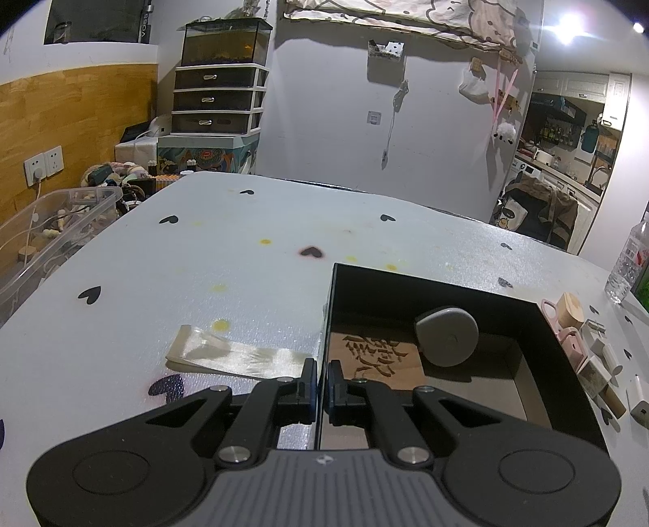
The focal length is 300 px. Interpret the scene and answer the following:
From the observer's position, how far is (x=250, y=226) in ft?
1.314

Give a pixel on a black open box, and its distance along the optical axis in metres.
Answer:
[539,344], 0.217 metres

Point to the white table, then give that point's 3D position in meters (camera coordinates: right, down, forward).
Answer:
(242, 259), at (-0.092, -0.041, 0.334)

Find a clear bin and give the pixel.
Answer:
(52, 239)

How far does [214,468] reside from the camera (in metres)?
0.055

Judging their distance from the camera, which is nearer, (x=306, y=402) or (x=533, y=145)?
(x=306, y=402)

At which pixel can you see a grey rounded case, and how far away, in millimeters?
(446,336), 232 millimeters

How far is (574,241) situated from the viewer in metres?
1.660

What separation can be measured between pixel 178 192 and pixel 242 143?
0.621 meters

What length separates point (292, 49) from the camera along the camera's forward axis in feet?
3.006

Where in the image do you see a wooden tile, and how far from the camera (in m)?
[377, 356], 0.221 m

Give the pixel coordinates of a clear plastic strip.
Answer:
(239, 356)

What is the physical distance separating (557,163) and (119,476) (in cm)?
332.5

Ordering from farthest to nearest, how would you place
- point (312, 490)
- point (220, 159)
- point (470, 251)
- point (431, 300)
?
point (220, 159)
point (470, 251)
point (431, 300)
point (312, 490)

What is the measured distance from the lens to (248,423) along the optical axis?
0.072 m

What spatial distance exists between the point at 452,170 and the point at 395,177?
26.3cm

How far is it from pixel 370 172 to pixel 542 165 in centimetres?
209.2

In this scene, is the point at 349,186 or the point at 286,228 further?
the point at 349,186

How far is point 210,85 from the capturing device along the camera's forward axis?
2.744ft

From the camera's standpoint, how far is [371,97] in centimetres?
102.2

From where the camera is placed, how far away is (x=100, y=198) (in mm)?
471

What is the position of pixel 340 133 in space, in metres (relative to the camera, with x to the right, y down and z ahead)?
(0.067, -0.671, 1.130)

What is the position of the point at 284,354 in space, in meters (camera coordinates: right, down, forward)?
(-0.032, 0.046, 0.237)
